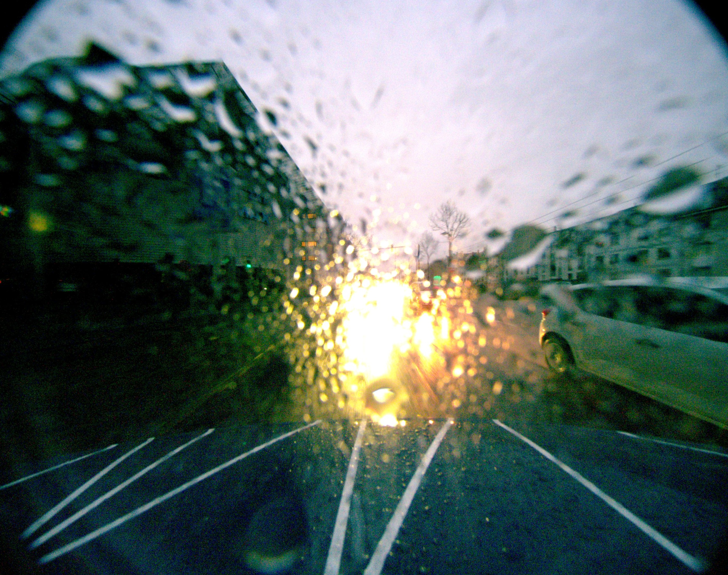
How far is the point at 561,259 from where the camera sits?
55.8m

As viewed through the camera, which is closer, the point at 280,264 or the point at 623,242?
the point at 280,264

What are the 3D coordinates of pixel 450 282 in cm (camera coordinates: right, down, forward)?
(896, -84, 2688)

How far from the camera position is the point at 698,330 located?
10.4ft

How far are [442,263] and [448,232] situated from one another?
297 centimetres

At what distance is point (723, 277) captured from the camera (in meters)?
29.2

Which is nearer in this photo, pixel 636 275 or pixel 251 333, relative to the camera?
pixel 251 333

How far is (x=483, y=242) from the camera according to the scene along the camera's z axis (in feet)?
76.7

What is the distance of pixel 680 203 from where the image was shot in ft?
113

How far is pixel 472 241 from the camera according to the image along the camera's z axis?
23.8 meters

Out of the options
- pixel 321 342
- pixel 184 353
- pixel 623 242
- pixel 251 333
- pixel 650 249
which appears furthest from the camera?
pixel 623 242

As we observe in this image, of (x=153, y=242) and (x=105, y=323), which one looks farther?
(x=153, y=242)

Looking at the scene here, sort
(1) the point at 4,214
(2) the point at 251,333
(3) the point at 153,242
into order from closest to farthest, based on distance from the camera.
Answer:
(2) the point at 251,333, (3) the point at 153,242, (1) the point at 4,214

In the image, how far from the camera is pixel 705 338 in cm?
238

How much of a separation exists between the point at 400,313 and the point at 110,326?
40.8 ft

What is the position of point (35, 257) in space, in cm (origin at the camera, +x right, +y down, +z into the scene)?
(-2824, -279, 2191)

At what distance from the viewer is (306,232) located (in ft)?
173

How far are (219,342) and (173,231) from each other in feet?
84.1

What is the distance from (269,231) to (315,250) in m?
17.6

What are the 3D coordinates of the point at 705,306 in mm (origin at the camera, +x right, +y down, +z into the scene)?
(4251, 199, 3194)

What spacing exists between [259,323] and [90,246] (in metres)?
5.66

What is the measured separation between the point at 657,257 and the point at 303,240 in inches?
2243

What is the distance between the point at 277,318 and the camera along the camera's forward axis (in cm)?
1249
